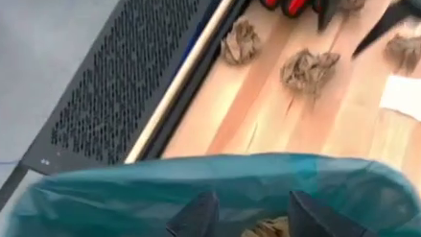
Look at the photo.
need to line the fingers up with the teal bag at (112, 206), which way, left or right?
Left.
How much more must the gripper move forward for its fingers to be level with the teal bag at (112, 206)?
51 millimeters.
